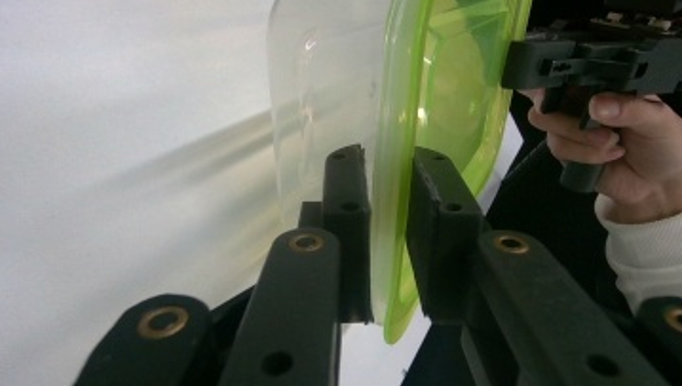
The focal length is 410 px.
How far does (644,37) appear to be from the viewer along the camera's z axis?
222mm

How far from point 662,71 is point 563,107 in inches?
2.35

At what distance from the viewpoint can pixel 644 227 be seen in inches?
11.61

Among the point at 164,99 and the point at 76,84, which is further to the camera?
the point at 164,99

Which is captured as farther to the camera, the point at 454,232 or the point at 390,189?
the point at 390,189

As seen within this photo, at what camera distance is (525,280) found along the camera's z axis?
0.065m

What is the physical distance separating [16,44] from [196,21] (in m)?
0.073

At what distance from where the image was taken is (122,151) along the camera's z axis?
0.142 metres

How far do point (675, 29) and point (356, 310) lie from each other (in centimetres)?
26.0

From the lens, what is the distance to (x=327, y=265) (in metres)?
0.070

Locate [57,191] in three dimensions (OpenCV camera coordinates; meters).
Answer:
(-0.083, -0.001, 0.124)

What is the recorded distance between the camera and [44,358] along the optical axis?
109 mm

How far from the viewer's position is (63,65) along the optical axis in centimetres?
13.6

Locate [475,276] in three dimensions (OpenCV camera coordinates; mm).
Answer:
(25, 15, 75)

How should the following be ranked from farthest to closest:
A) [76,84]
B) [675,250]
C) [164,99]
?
[675,250]
[164,99]
[76,84]

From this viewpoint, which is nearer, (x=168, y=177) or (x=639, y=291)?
(x=168, y=177)

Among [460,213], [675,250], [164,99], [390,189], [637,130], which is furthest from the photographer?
[675,250]

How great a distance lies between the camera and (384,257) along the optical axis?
0.362 ft

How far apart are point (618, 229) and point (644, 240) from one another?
1.9 centimetres

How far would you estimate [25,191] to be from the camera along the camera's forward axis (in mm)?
118

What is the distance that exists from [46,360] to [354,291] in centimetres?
8.5

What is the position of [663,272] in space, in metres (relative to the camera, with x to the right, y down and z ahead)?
(0.241, 0.060, 0.295)

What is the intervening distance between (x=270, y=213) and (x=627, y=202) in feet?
0.861
